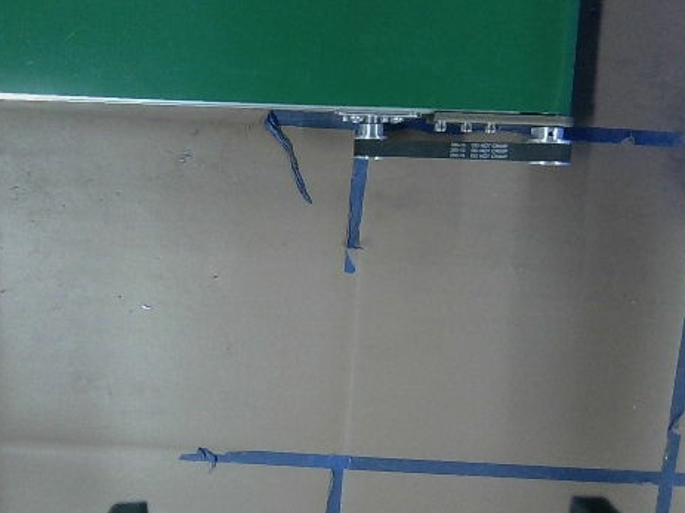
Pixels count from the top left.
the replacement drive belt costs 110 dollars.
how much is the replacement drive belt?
110 dollars
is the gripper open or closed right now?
it looks open, with the two dark tips at the bottom edge set wide apart.
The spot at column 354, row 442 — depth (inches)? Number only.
19.3
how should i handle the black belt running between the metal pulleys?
keep fingers and loose items clear of it while it's moving, and don't crimp it.
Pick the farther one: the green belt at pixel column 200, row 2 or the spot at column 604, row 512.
green belt at pixel column 200, row 2
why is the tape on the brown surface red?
it's not red, the tape on the brown surface is blue.
